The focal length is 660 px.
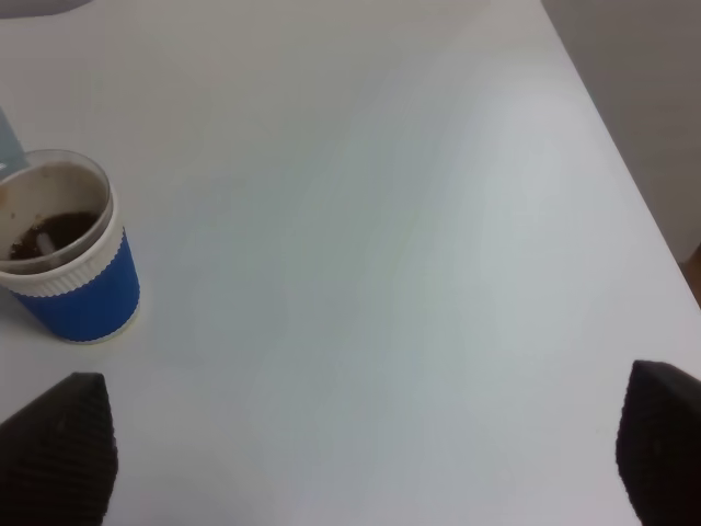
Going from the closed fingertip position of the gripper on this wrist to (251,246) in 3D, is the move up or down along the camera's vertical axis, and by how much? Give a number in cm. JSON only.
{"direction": "up", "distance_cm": 4.5}

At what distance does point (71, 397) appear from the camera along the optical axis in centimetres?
10.6

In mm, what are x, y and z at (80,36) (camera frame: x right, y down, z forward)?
(-236, -203, 589)

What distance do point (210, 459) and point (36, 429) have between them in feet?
0.901

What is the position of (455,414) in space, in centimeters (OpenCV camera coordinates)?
(6.1, 8.3, 37.4)

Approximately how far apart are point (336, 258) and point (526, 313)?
127 mm

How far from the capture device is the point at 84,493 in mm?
109

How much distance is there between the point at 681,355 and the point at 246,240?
11.12 inches

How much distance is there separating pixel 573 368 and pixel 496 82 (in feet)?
0.882

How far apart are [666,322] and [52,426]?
39.6 centimetres

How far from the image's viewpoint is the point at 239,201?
0.472 meters

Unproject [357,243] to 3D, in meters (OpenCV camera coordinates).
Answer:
(0.007, -0.016, 0.449)

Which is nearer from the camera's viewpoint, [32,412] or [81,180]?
[32,412]

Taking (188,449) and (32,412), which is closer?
(32,412)

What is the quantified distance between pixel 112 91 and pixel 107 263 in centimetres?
24.5

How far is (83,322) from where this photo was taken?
0.377m

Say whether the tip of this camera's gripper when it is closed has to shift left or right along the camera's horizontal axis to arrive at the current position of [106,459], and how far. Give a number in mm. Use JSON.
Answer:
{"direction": "left", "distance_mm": 47}

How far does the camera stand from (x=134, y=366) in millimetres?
391

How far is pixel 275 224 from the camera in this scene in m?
0.459

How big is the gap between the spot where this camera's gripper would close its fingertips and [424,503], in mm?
245

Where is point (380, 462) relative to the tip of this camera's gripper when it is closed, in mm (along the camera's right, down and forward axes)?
(13, 75, 237)

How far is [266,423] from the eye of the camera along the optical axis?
1.214ft

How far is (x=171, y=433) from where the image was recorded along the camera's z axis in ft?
1.202

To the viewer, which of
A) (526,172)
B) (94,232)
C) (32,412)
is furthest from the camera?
(526,172)

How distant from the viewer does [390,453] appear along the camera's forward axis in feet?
1.182

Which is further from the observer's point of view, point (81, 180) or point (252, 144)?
point (252, 144)

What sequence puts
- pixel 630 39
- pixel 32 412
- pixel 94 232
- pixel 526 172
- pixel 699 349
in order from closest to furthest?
pixel 32 412 < pixel 94 232 < pixel 699 349 < pixel 526 172 < pixel 630 39
